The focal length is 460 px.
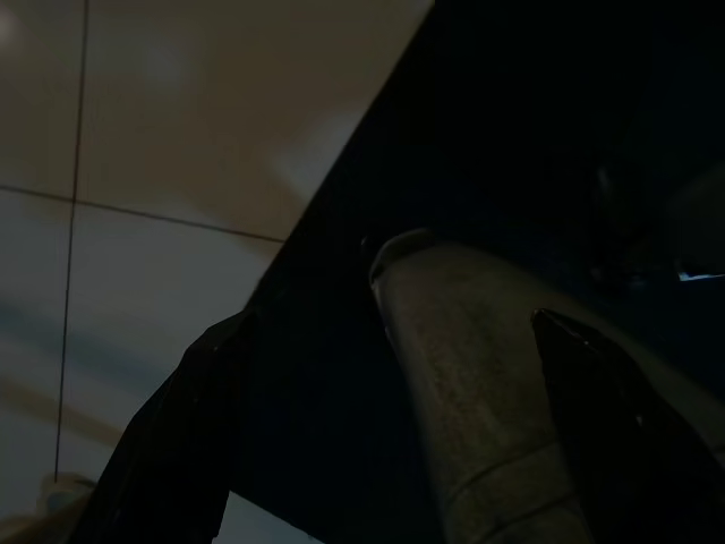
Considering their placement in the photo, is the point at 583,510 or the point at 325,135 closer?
the point at 583,510

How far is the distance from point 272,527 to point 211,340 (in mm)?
714

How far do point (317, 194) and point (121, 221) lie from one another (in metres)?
0.26

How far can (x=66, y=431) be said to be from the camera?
65.1cm

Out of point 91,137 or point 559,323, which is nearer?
point 559,323

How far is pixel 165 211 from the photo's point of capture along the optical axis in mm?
588

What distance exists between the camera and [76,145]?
56.9 centimetres

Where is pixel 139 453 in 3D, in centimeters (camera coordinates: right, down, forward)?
(-3.3, 2.7, 6.8)

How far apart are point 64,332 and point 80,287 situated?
71 millimetres

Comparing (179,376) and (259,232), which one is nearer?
(179,376)

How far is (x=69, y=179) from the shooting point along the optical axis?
57.9 centimetres

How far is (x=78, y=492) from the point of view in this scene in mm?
676

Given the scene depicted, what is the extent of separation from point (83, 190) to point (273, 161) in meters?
0.25

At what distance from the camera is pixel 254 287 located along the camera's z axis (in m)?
0.61

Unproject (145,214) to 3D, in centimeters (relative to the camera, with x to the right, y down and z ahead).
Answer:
(-28.2, -8.1, 59.1)

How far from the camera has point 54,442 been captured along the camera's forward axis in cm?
65.5

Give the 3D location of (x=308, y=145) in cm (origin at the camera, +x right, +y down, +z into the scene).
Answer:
(-6.7, -16.6, 57.4)

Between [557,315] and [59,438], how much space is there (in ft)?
2.50

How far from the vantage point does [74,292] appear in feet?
2.01

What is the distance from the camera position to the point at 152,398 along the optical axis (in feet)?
0.26

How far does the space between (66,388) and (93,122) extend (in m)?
0.36
